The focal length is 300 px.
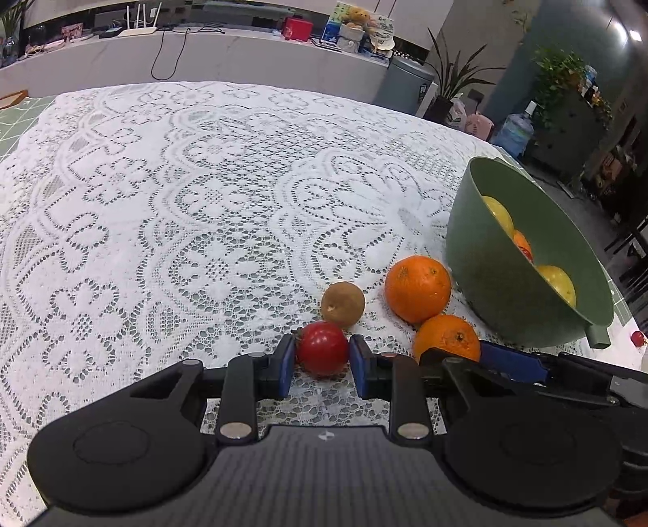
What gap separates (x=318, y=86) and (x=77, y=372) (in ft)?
5.589

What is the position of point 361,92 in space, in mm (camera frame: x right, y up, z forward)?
(207, 1029, 1525)

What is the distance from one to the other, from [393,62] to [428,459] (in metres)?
1.742

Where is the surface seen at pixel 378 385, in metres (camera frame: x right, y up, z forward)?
(0.018, -0.040, 0.099)

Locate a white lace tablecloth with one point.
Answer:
[195, 211]

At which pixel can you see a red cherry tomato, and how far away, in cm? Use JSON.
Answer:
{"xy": [323, 348], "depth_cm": 14.1}

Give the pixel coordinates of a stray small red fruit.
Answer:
[638, 337]

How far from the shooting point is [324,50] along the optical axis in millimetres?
1271

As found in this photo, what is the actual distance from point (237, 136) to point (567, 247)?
15.22 inches

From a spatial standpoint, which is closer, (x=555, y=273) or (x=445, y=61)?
(x=555, y=273)

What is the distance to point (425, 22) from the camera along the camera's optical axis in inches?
54.70

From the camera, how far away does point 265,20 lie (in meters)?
1.250

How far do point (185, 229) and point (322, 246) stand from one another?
4.00 inches

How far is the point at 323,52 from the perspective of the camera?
1.283 meters

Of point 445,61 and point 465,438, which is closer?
point 465,438

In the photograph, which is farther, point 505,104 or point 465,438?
point 505,104

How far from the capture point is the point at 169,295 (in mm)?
164

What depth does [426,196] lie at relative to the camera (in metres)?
0.325

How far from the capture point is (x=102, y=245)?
0.545 ft

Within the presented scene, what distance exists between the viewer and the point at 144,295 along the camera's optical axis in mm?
158
